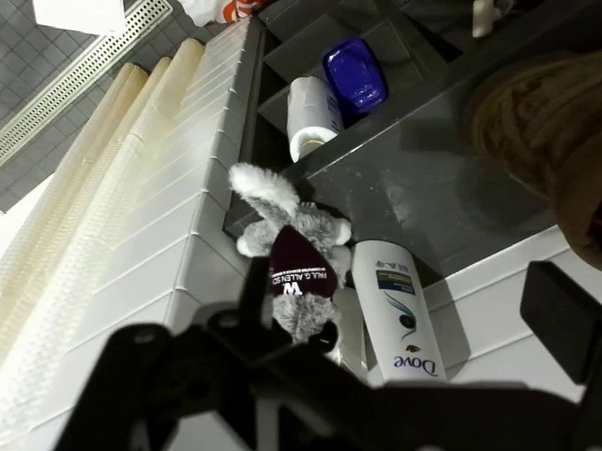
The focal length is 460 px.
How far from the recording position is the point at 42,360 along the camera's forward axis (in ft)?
1.366

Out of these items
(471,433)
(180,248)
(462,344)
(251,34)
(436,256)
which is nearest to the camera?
(471,433)

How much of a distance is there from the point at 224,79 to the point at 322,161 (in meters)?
0.439

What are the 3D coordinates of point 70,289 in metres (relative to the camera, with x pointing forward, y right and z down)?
(0.479, -0.236, 0.065)

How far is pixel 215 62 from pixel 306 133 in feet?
1.729

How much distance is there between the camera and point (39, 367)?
16.21 inches

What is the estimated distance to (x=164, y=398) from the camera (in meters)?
0.106

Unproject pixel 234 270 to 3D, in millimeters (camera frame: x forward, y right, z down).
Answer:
(466, -66, 46)

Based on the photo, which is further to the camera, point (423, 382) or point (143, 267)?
point (143, 267)

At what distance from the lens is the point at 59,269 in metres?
0.508

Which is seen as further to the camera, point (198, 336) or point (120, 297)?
point (120, 297)

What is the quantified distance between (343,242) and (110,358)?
0.377m

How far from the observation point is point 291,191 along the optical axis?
16.06 inches

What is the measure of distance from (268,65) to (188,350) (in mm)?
889

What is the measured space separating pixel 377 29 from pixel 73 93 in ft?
3.158

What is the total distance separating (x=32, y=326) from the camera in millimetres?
452

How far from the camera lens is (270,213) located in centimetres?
40.6

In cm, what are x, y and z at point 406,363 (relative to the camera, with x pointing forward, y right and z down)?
(37.1, 8.5, 11.2)

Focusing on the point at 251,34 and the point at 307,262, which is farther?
the point at 251,34

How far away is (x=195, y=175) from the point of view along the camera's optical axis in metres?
0.543

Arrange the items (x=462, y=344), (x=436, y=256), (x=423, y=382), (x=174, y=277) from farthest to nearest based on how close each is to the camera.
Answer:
(x=436, y=256), (x=462, y=344), (x=174, y=277), (x=423, y=382)

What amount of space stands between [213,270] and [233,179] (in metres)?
0.100

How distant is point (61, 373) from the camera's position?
15.96 inches
